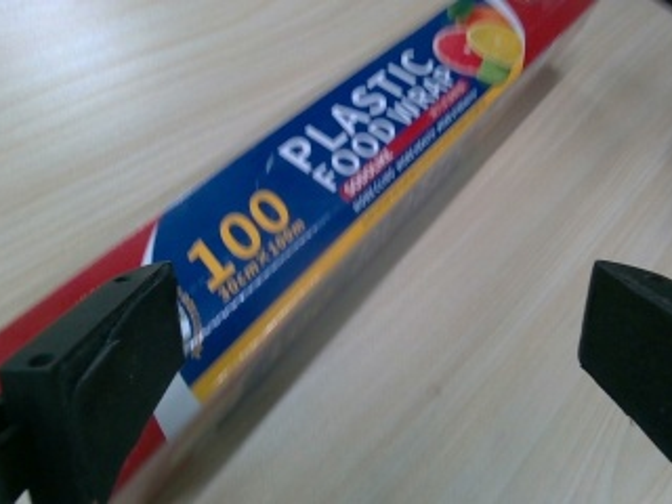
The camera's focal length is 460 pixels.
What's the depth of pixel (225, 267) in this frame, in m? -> 0.130m
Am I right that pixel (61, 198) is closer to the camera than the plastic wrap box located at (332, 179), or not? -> no
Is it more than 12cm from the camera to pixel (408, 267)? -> yes
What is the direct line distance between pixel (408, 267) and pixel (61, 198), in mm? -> 151mm
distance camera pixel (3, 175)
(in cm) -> 18.9cm
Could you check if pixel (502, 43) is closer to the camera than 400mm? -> yes
